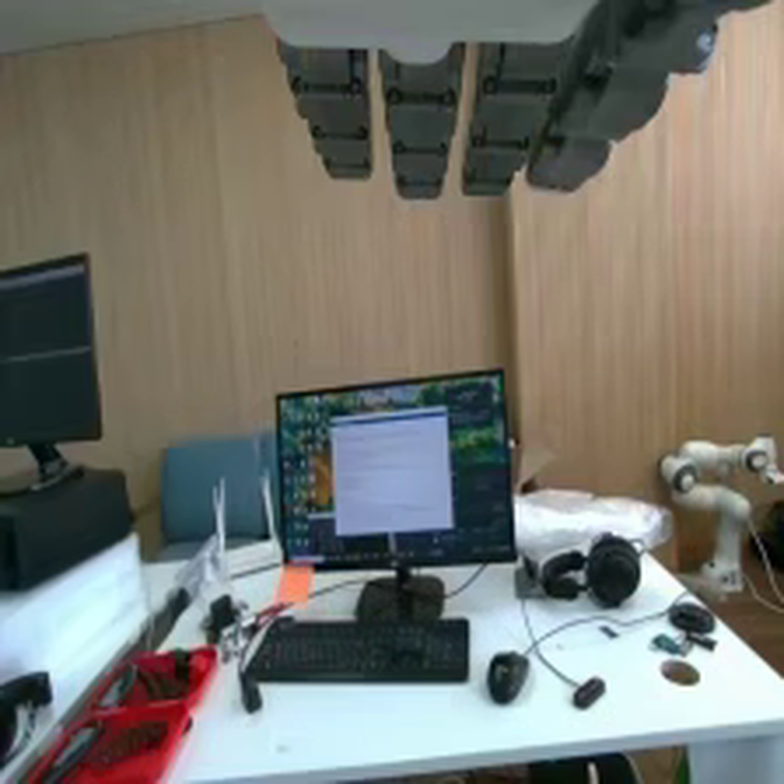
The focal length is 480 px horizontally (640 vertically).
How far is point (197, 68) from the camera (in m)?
2.801
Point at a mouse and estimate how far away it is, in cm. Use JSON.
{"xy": [509, 673], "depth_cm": 82.8}
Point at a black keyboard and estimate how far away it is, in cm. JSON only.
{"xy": [292, 652], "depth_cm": 98.4}
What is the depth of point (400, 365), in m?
2.886
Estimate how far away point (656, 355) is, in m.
2.641
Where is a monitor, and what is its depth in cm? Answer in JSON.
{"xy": [397, 474], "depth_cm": 110.2}
